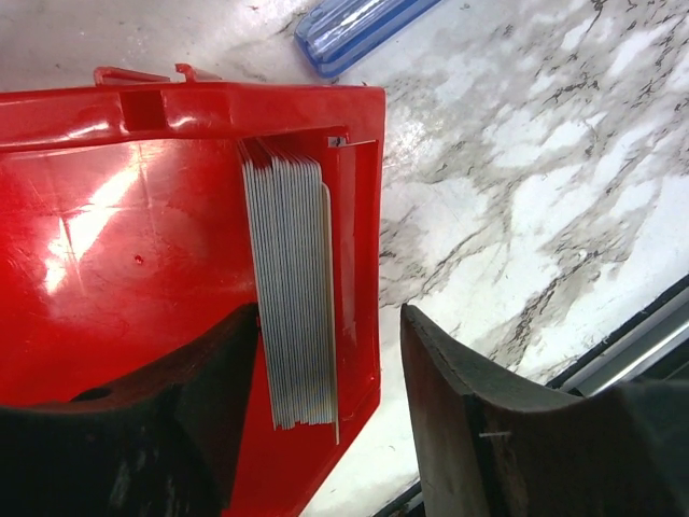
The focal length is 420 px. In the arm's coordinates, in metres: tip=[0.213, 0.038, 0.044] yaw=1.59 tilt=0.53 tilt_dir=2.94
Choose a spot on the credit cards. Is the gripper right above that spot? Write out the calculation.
Credit cards: pixel (296, 292)
Where the gripper would land: (331, 316)
Error right in the picture ≈ -0.012 m
Error up in the picture ≈ 0.020 m
Picture right, in the arm's axes = (cos(yaw), sin(yaw)) = (cos(1.59), sin(1.59)) = (-0.019, 1.000)
Picture up, in the arm's axes = (-sin(yaw), cos(yaw)) = (-1.000, -0.019)
Move = error right × picture right + error up × picture up = -0.012 × (-0.019, 1.000) + 0.020 × (-1.000, -0.019) = (-0.020, -0.012) m
Target = tip + move = (0.213, 0.038) + (-0.020, -0.012) = (0.193, 0.026) m
Distance to move = √((-0.020)² + (-0.012)²) = 0.023 m
Lined up (within 0.02 m)? 0.023 ≥ 0.02, so no
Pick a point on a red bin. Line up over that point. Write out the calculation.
Red bin: pixel (130, 270)
Where the gripper would land: (331, 316)
Error right in the picture ≈ -0.075 m
Error up in the picture ≈ 0.011 m
Picture right, in the arm's axes = (cos(yaw), sin(yaw)) = (cos(1.59), sin(1.59)) = (-0.019, 1.000)
Picture up, in the arm's axes = (-sin(yaw), cos(yaw)) = (-1.000, -0.019)
Move = error right × picture right + error up × picture up = -0.075 × (-0.019, 1.000) + 0.011 × (-1.000, -0.019) = (-0.010, -0.075) m
Target = tip + move = (0.213, 0.038) + (-0.010, -0.075) = (0.203, -0.037) m
Distance to move = √((-0.010)² + (-0.075)²) = 0.076 m
Lined up before the move (within 0.02 m)? 0.076 ≥ 0.02, so no
